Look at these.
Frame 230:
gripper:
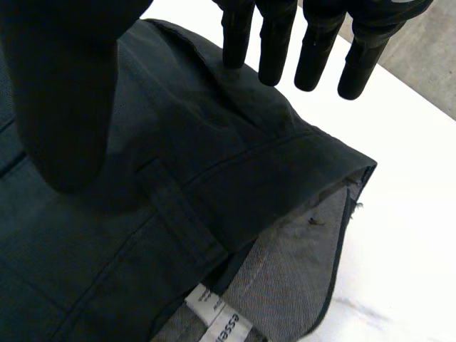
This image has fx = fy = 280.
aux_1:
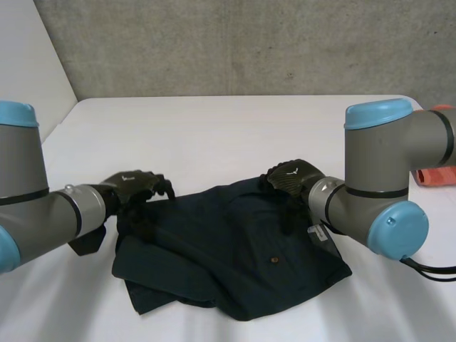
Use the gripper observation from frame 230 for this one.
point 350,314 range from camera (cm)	17
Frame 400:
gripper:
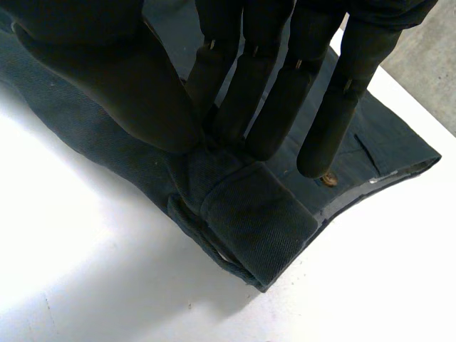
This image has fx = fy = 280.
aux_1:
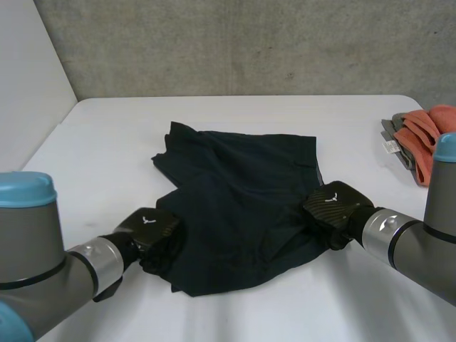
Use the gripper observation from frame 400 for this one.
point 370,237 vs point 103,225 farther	point 370,237
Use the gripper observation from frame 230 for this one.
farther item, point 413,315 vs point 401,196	point 401,196
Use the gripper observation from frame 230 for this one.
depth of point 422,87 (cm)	54
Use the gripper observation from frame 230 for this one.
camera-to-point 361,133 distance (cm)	34
